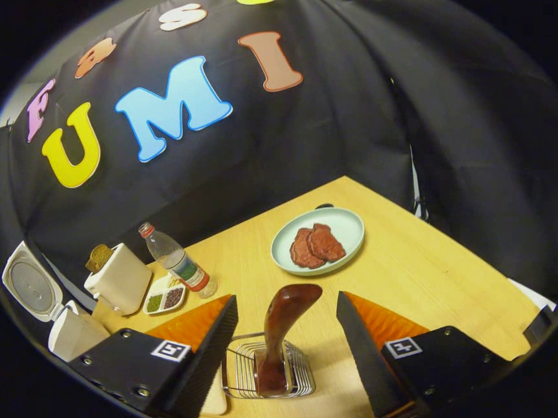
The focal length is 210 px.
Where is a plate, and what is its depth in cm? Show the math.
Position in the image: (340, 218)
Edges: (274, 261), (363, 223)
Size in pixels = sqrt((363 - 274)^2 + (261 - 223)^2) = 97 px
True size: about 20.5 cm
Distance = focal length * true size / size in pixels = 210 * 20.5 / 97 = 44.4 cm
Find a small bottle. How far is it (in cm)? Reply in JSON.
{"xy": [168, 252], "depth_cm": 36.0}
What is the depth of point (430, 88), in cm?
37.0
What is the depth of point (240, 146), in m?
0.654
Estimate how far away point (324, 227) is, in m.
0.454
